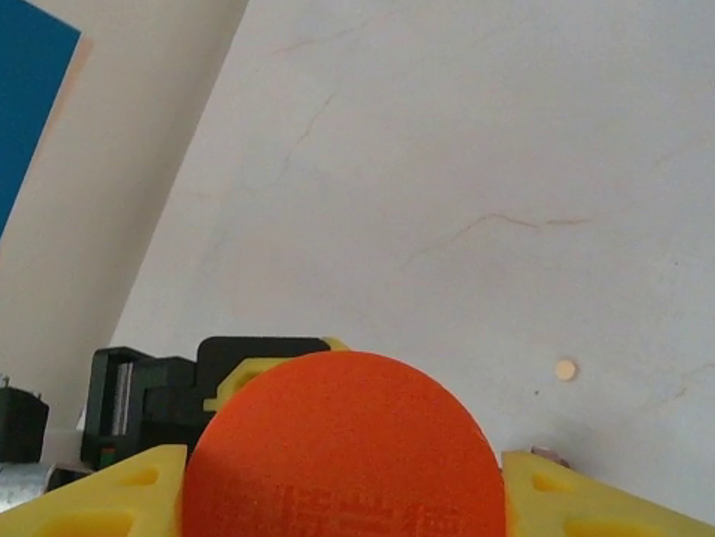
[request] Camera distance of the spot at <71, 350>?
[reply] Approximately 27.9 in
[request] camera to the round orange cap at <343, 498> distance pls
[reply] Approximately 3.1 in
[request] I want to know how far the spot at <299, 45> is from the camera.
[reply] Approximately 22.9 in
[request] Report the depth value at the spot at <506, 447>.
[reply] Approximately 13.5 in
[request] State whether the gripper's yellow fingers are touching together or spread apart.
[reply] Spread apart
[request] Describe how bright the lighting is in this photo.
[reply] Soft and somewhat dim
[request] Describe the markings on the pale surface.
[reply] It has thin, irregular brownish veins like those in marble.
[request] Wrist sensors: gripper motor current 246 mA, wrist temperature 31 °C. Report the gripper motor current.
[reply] 246 mA
